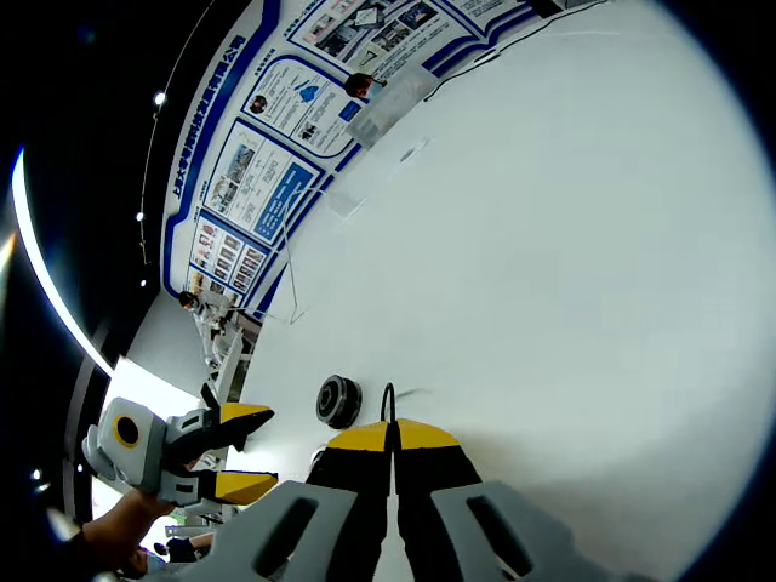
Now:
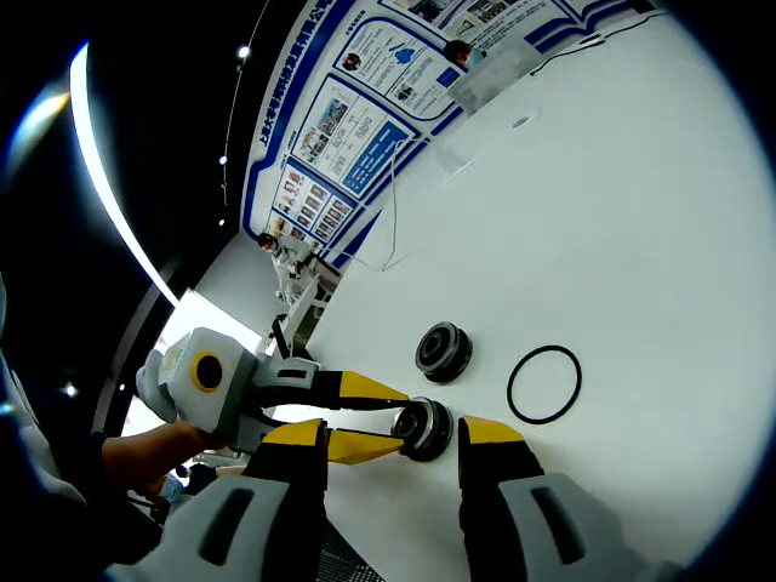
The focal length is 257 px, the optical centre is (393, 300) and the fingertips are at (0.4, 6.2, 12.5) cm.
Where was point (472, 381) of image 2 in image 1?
[365, 423]
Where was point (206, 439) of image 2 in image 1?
[152, 503]
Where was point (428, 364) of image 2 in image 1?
[325, 415]
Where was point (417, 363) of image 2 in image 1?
[318, 415]
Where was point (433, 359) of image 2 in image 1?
[328, 410]
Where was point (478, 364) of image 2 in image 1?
[369, 406]
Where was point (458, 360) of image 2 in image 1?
[350, 407]
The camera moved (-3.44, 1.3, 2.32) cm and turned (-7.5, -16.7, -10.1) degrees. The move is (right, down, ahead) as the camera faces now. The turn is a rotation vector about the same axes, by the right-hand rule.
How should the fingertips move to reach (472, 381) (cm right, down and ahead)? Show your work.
In image 1: (365, 423)
Lens distortion: too large to triangulate
Depth ≈ 15.8 cm
Right of the camera ≈ 5.2 cm
Down from the camera ≈ 5.3 cm
Offset = (right, down, depth) - fingertips = (5.2, 5.3, 15.8) - (0.4, 6.2, 12.5) = (4.8, -0.9, 3.3) cm
Is that point where the fingertips would close? no
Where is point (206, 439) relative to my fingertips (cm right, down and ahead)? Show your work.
In image 1: (152, 503)
Lens distortion: too large to triangulate
Depth ≈ 13.5 cm
Right of the camera ≈ -14.2 cm
Down from the camera ≈ 10.6 cm
Offset = (right, down, depth) - fingertips = (-14.2, 10.6, 13.5) - (0.4, 6.2, 12.5) = (-14.6, 4.4, 1.0) cm
Is that point where the fingertips would close? no
